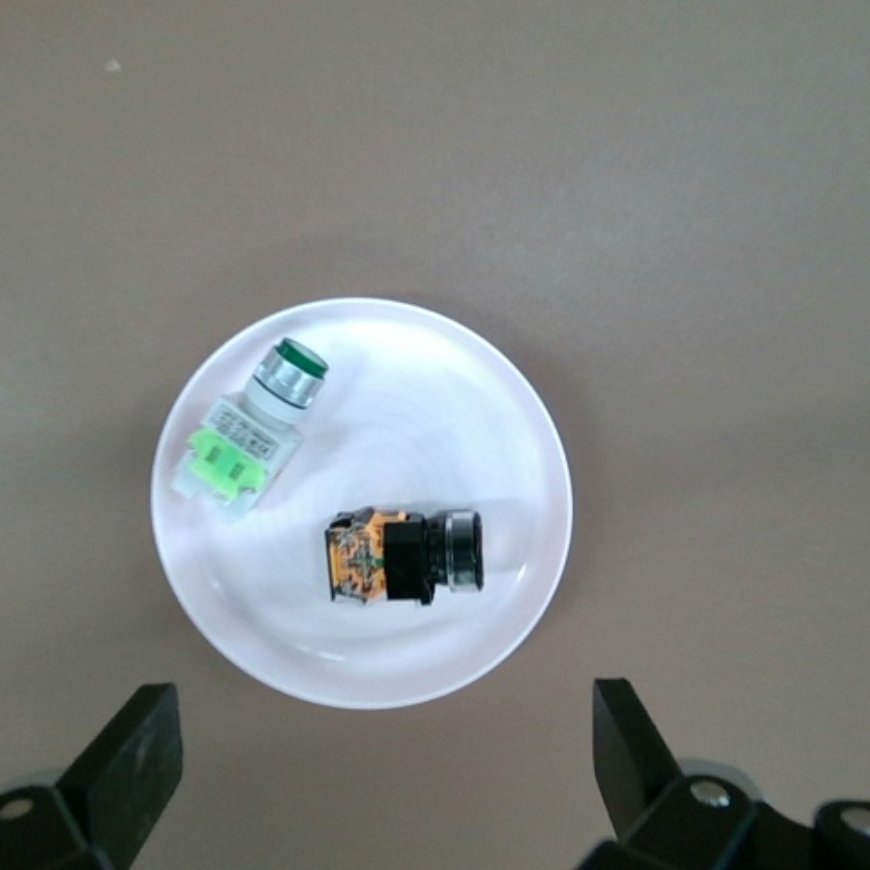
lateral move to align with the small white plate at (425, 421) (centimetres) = right by 1
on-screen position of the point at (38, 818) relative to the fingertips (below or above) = below
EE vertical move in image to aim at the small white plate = up
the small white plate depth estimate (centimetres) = 32
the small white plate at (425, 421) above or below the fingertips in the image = above
